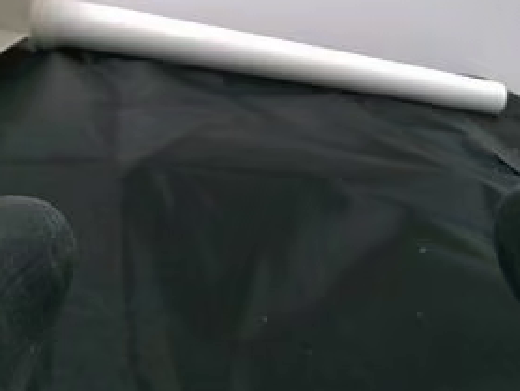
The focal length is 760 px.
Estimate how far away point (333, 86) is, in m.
0.61
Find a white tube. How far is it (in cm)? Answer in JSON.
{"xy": [66, 21], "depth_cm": 57.4}
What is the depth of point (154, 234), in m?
0.32
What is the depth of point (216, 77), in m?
0.60
